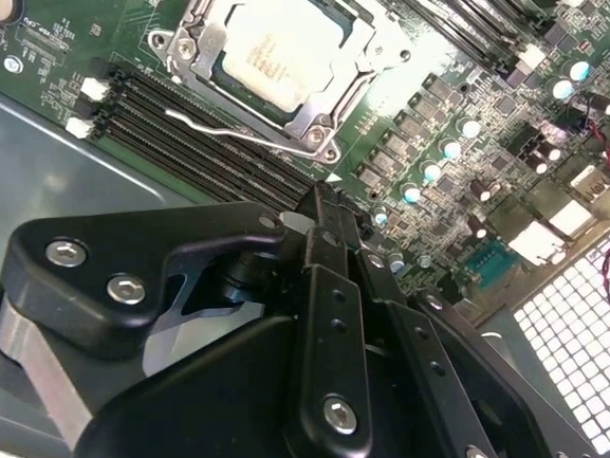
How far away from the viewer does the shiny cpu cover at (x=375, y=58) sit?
18 centimetres from the camera.
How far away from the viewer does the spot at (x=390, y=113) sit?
20 centimetres from the camera.
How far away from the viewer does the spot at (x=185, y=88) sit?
19 centimetres from the camera.
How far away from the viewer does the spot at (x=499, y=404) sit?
9 centimetres from the camera.
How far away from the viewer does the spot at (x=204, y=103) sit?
20 centimetres from the camera.
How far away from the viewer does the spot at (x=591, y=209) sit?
20 centimetres from the camera.
